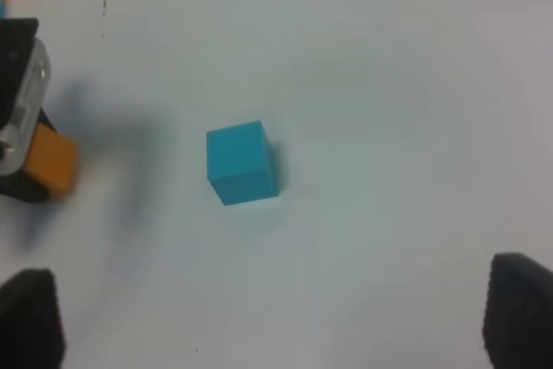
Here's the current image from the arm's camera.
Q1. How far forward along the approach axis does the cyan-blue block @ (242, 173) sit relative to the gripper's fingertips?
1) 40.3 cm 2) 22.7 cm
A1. 2

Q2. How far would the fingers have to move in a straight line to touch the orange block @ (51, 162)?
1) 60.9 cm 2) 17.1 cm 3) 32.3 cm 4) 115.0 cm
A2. 3

